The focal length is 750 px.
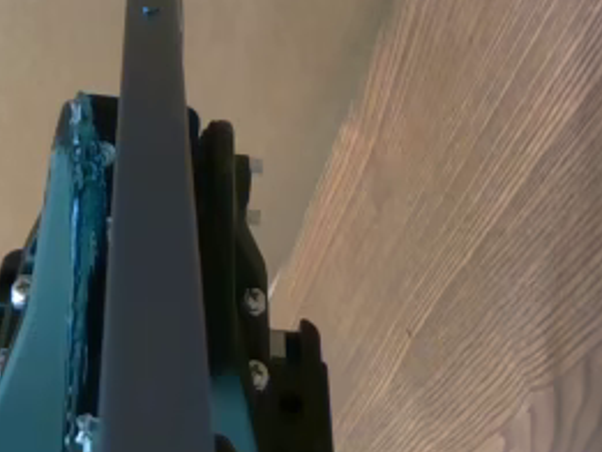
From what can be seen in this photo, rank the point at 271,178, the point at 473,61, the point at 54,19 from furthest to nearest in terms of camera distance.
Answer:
the point at 271,178 > the point at 473,61 > the point at 54,19

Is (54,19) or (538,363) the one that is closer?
(54,19)

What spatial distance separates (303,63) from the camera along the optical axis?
53.5 cm

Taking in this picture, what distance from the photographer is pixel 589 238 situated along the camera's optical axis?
0.40 metres

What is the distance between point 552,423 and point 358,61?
0.892ft

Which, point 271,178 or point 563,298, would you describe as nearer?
point 563,298

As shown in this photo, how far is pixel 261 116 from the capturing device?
0.56m

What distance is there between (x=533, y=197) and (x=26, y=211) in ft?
1.16

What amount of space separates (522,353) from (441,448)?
0.13m

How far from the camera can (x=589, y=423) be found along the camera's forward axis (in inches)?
16.81

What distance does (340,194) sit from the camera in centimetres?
62.6

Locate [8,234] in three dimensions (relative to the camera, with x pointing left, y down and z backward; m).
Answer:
(0.230, 0.007, -0.562)

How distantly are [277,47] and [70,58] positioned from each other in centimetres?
14.3

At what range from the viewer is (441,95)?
1.589ft

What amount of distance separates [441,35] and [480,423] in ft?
0.82

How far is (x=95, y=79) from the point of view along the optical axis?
0.47m

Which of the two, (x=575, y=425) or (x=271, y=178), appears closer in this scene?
(x=575, y=425)

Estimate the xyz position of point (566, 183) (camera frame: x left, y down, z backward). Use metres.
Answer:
(-0.133, -0.022, -0.408)

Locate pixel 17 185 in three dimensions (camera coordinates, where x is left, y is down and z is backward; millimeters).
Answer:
(206, -29, -520)

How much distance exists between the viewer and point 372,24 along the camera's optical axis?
53.2 centimetres

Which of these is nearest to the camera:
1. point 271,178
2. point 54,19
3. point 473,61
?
point 54,19

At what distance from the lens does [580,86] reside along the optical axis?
0.39 meters

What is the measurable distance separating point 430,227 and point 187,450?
1.514ft
